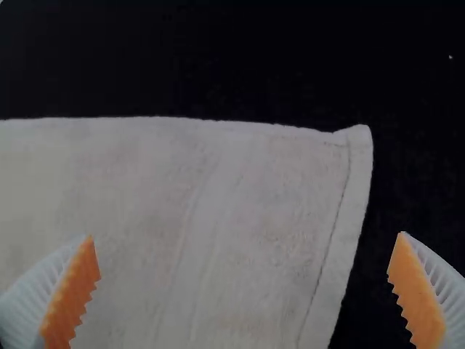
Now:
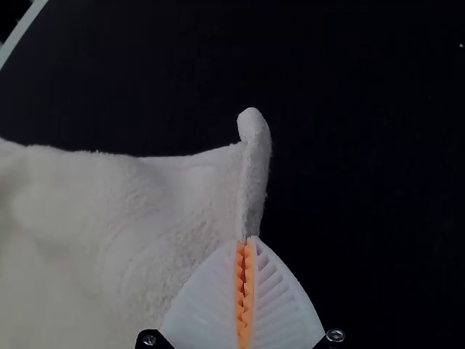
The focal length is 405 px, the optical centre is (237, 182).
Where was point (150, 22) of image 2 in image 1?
[114, 23]
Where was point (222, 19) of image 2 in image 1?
[197, 22]
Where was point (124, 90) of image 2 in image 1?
[90, 94]
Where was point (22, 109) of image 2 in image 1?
out of view
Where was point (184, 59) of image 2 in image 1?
[157, 63]
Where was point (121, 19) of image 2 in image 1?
[82, 20]
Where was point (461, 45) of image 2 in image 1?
[450, 56]
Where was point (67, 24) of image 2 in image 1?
[21, 26]
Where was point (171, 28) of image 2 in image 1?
[139, 30]
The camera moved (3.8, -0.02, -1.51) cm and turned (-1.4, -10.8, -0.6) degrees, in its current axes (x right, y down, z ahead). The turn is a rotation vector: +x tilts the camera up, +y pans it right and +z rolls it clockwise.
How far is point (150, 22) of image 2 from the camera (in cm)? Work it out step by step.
In image 1: (114, 23)
Lens distortion: too large to triangulate
Depth ≈ 37.2 cm
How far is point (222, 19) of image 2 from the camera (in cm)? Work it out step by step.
In image 1: (197, 22)
Lens distortion: too large to triangulate
Depth ≈ 31.4 cm
